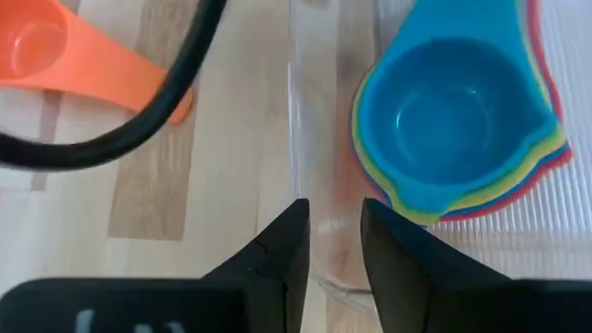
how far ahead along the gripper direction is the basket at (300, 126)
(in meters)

0.114 m

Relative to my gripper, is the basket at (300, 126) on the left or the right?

left

